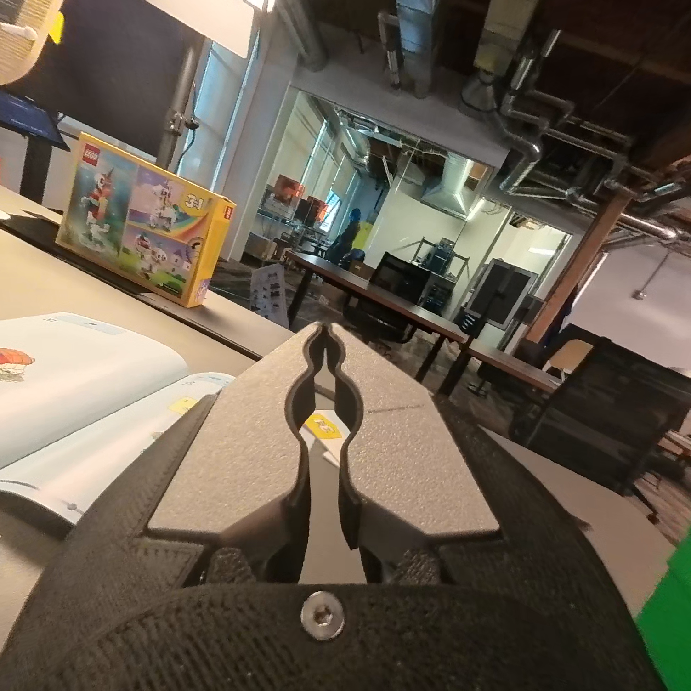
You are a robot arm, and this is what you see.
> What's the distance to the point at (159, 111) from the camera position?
Its depth is about 1.847 m.
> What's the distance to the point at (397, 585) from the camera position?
Its depth is about 0.053 m.
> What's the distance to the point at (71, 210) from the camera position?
Its depth is about 0.454 m.
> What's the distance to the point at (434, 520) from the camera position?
Its depth is about 0.066 m.
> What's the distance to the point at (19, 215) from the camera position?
Its depth is about 0.515 m.
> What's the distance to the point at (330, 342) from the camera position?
Its depth is about 0.124 m.
